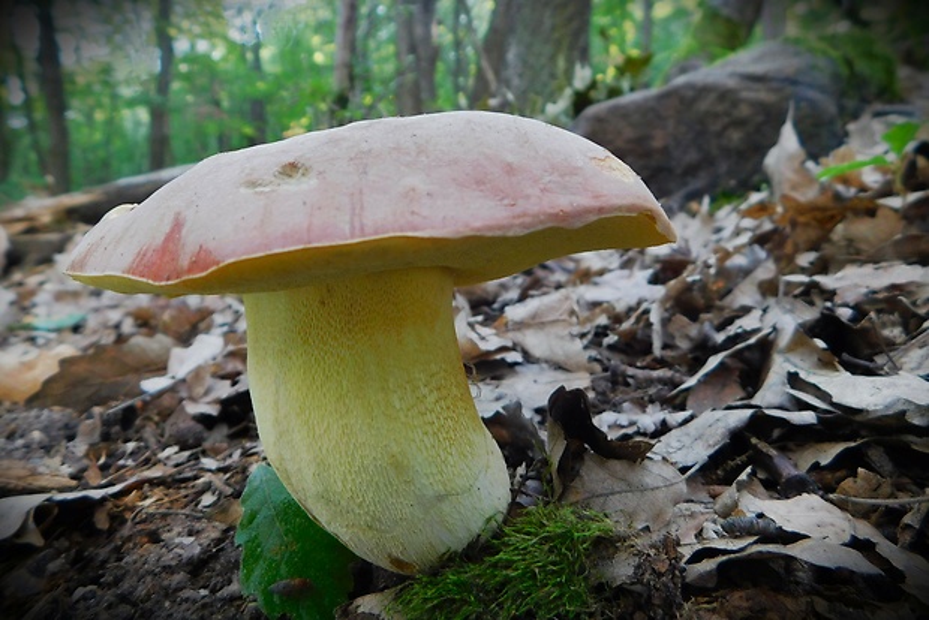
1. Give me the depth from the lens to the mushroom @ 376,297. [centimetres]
14.1 cm
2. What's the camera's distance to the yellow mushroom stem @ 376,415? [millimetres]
140 mm
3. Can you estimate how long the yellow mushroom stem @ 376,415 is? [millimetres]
63 mm
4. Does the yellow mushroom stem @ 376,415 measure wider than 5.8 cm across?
nope
